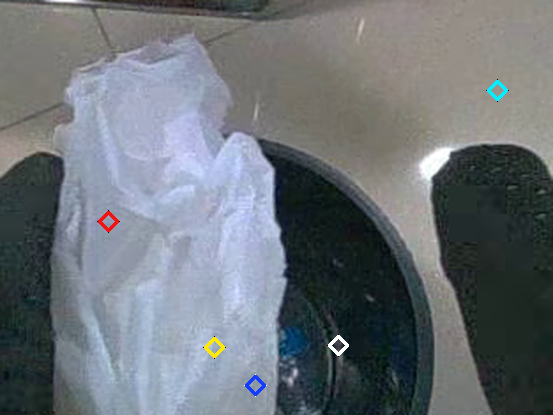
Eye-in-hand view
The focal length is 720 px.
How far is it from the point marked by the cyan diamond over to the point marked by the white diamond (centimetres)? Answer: 31.3
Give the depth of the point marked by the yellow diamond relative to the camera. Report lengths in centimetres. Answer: 9.1
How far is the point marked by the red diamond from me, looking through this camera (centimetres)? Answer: 8.8
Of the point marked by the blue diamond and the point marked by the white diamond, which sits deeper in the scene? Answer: point marked by the white diamond
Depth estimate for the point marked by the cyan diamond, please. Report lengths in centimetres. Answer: 73.4
